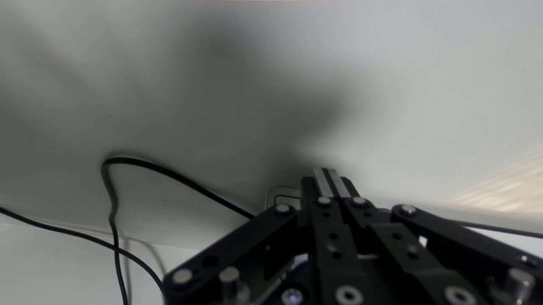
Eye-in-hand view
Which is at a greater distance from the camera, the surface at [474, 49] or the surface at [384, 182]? The surface at [384, 182]
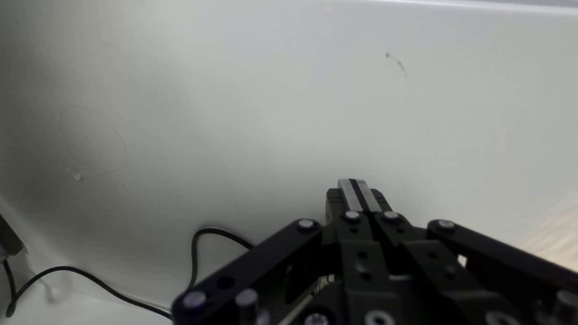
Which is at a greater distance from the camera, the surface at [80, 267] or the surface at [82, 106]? The surface at [80, 267]
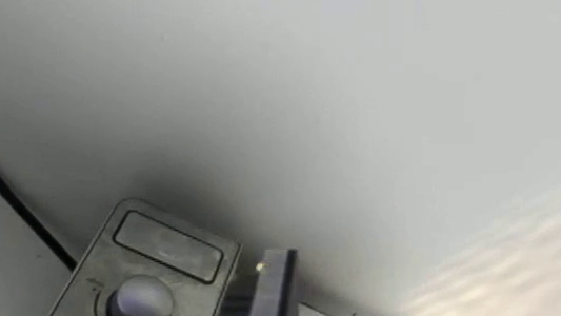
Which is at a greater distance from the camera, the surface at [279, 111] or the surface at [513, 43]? The surface at [279, 111]
